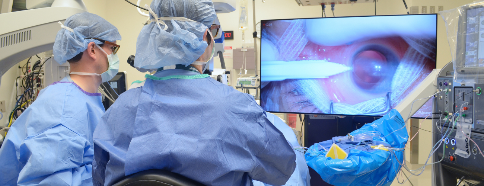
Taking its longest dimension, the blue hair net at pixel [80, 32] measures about 0.30 m.
